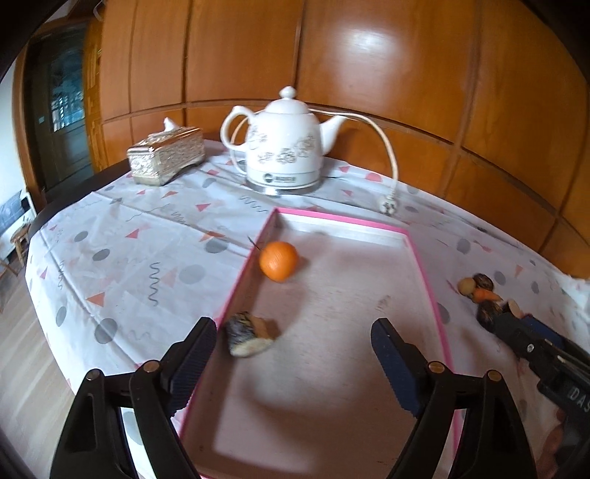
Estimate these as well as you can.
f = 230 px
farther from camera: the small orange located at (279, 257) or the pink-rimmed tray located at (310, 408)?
The small orange
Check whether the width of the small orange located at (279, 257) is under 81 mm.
Yes
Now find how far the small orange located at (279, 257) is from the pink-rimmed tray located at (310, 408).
13.4 cm
